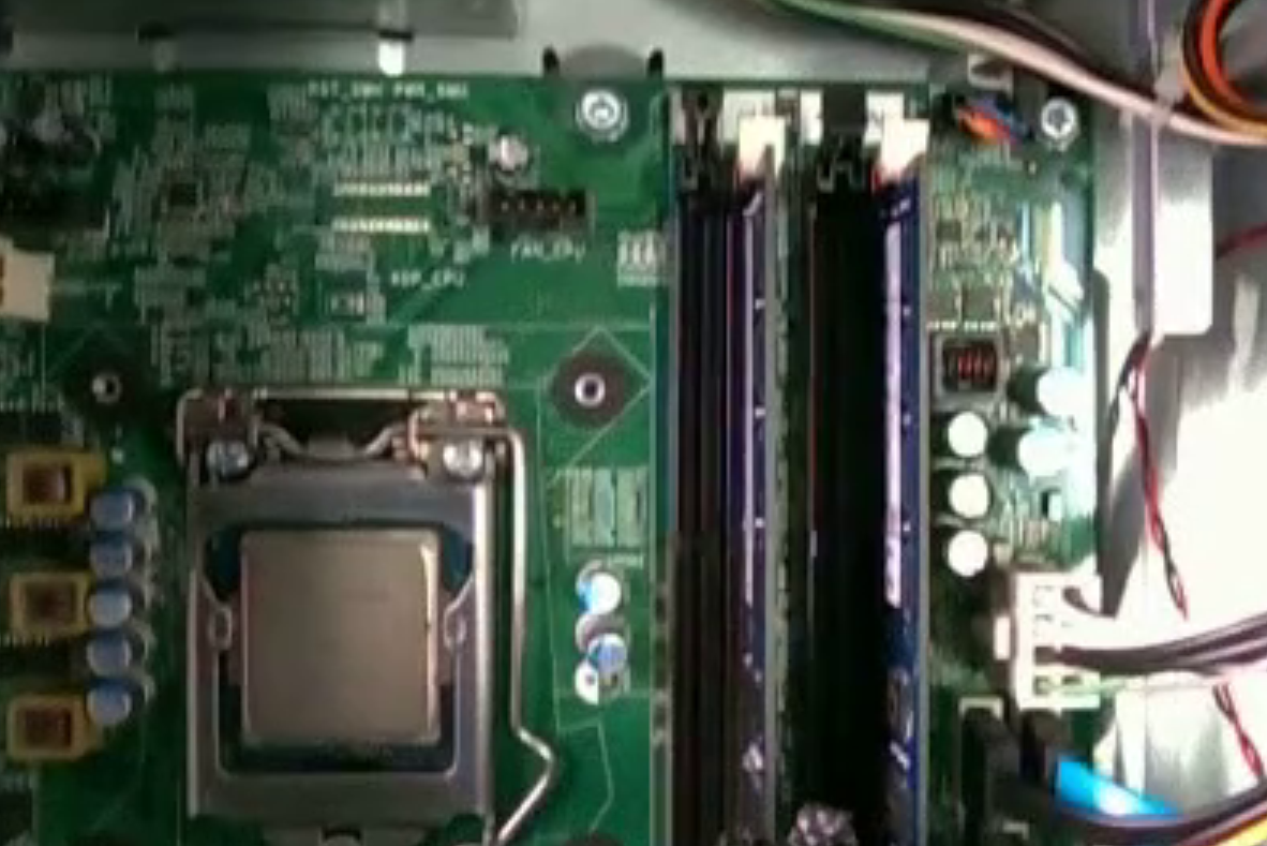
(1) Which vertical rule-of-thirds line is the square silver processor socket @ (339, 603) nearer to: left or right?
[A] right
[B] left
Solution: B
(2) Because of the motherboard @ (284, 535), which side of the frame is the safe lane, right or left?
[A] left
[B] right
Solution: B
